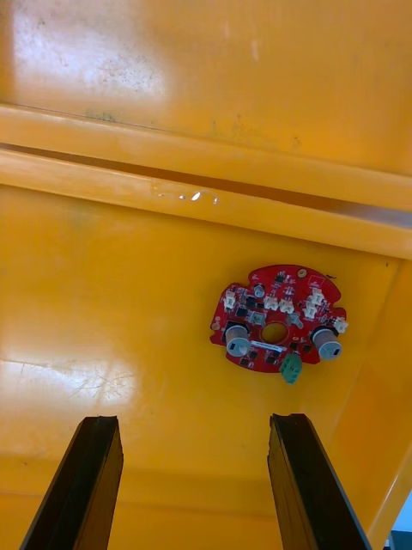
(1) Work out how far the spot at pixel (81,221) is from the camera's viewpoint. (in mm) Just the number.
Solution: 218
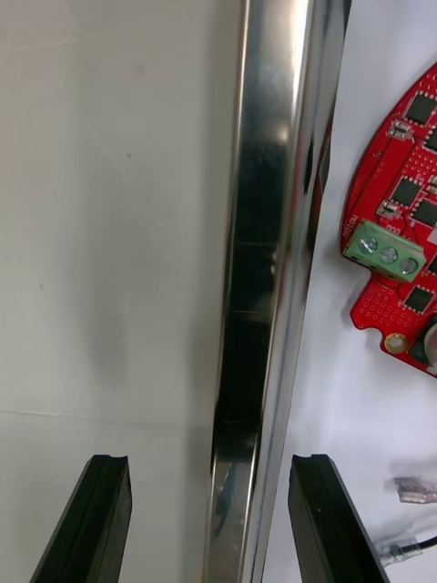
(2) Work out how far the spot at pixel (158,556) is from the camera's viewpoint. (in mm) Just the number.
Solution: 147
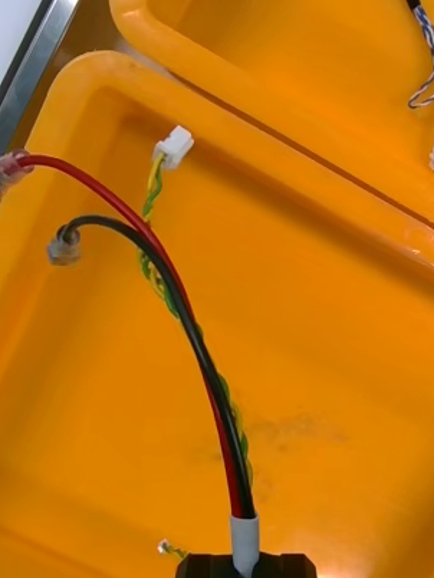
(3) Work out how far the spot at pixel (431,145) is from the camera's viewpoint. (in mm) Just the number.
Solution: 304
